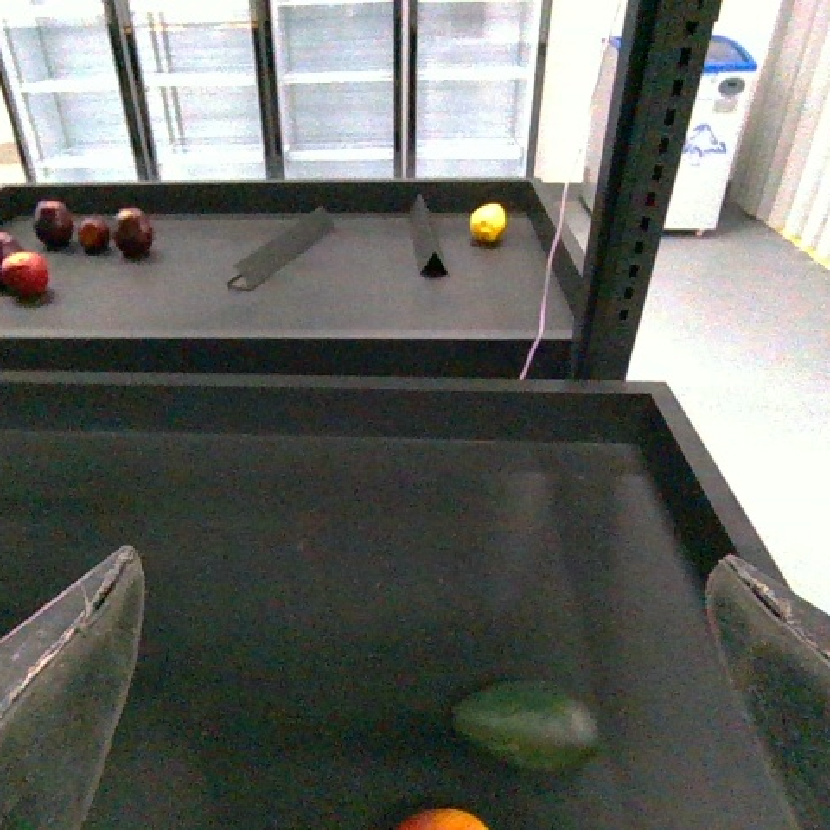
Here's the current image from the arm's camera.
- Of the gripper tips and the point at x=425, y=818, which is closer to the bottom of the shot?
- The point at x=425, y=818 is nearer the bottom of the shot than the gripper tips.
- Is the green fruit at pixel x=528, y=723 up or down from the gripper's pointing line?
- Move down.
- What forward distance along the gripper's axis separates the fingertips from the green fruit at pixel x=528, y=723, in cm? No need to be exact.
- Approx. 22 centimetres.
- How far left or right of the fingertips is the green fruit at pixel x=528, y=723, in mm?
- Roughly 98 millimetres to the right.
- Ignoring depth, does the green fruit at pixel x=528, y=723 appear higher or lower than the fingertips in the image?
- The green fruit at pixel x=528, y=723 is lower in the image.
